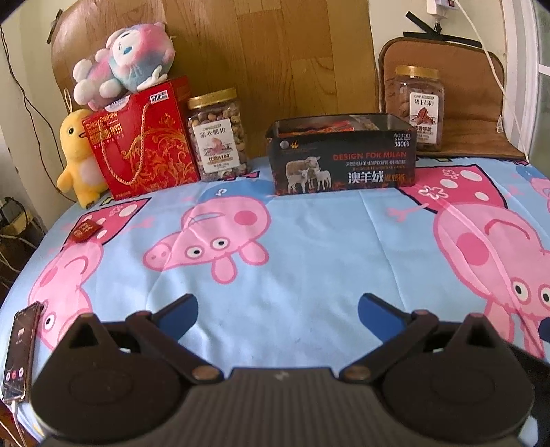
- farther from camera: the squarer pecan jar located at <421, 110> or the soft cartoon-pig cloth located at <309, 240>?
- The squarer pecan jar is the farther one.
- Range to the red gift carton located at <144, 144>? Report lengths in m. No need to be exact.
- Roughly 0.39 metres from the viewpoint.
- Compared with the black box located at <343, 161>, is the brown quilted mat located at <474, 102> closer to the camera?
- no
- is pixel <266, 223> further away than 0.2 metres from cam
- yes
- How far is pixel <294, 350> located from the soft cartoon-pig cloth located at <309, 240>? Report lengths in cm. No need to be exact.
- I'd say 12 centimetres.
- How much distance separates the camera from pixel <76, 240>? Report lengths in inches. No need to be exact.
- The depth is 14 inches.
